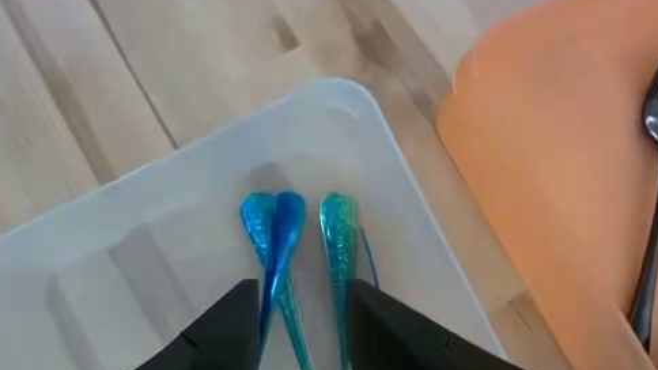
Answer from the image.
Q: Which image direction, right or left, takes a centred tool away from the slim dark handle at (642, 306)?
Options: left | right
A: left
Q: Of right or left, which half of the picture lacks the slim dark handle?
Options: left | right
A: left
